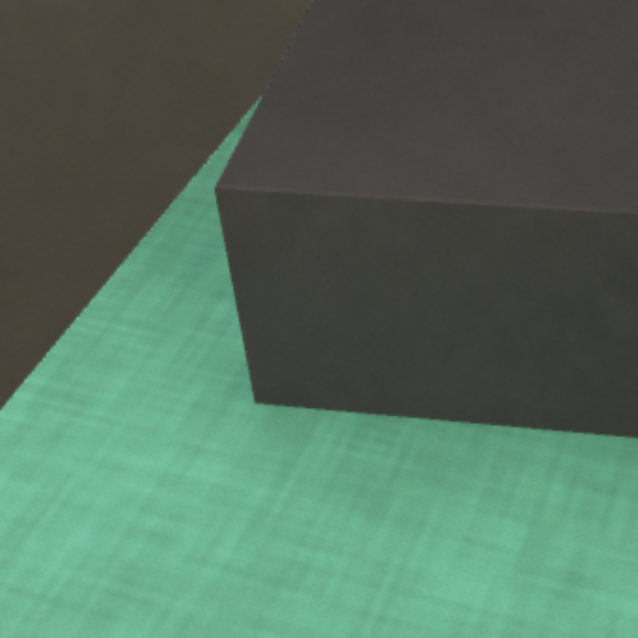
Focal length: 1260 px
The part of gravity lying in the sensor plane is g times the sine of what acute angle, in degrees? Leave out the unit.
49
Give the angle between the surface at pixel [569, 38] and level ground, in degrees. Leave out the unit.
0
